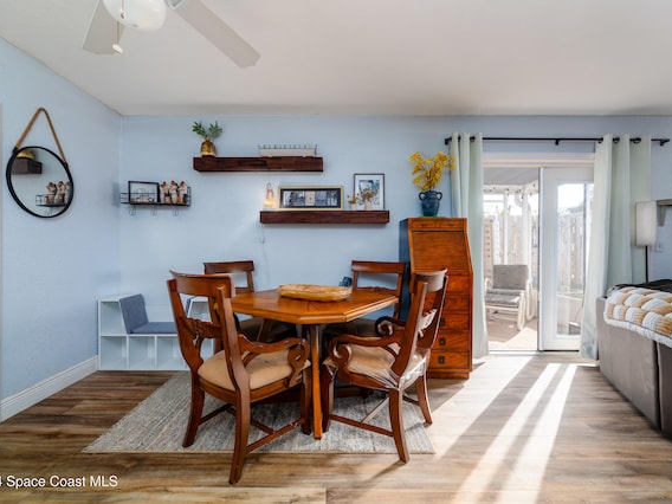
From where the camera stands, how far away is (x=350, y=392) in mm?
2251

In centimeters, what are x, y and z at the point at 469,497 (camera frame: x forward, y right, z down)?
(140, 63, 116)

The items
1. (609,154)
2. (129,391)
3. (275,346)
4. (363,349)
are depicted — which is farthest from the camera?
(609,154)

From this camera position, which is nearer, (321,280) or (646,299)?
(646,299)

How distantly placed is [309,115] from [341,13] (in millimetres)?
1362

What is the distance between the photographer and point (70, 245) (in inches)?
98.8

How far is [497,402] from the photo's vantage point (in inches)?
87.3

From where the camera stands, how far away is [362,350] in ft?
6.00

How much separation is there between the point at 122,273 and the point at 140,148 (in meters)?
1.29

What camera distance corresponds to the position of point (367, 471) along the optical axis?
5.09 feet

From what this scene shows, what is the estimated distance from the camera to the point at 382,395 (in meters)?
2.33

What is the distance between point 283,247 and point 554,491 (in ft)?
8.45

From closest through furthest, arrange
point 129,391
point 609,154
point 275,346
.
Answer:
point 275,346, point 129,391, point 609,154

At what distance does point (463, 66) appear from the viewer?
2216 mm

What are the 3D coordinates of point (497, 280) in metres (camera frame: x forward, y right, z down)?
(4.29, 2.34, 0.42)

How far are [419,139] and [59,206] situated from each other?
3.21m

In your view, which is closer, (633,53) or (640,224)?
(633,53)

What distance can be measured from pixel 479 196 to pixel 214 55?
8.42ft

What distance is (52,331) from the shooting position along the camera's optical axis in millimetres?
2360

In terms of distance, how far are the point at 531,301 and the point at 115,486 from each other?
196 inches

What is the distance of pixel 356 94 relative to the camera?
2627 millimetres

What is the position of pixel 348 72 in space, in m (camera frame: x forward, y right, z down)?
(2.31, 0.10, -1.39)

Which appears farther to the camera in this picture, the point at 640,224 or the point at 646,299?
the point at 640,224
